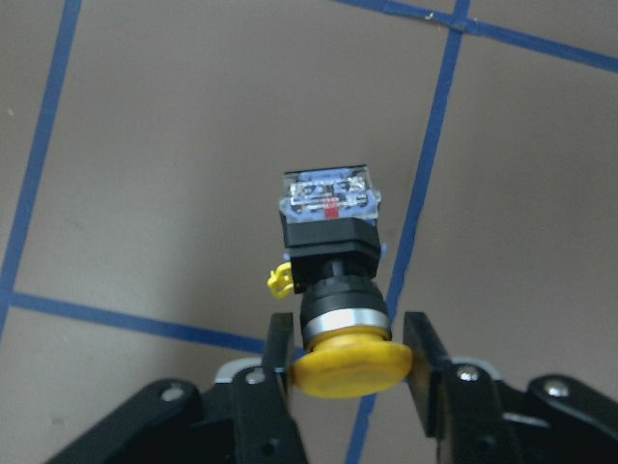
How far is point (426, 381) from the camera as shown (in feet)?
0.394

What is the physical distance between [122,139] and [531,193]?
265 millimetres

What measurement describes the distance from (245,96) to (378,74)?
86 mm

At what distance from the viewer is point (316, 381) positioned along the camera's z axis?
132mm

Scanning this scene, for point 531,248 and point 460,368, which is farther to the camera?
point 531,248

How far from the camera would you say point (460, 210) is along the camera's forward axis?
295mm

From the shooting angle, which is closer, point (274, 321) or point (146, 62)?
point (274, 321)

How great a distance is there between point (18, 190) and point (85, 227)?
0.149 ft

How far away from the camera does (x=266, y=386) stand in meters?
0.108

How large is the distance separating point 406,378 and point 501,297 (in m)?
0.177

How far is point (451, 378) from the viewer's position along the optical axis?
0.110 metres

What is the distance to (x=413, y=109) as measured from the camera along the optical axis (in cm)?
29.2

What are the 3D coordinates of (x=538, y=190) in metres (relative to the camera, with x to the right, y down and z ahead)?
(0.147, -0.026, 0.299)

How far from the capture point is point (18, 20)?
0.273 metres

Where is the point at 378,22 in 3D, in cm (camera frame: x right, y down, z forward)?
(3.9, -13.4, 29.0)

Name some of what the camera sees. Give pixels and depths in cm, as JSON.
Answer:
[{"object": "button", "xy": [328, 242], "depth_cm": 15.0}]

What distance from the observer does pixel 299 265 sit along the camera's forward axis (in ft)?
0.498

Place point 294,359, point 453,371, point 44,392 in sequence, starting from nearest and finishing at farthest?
1. point 453,371
2. point 294,359
3. point 44,392
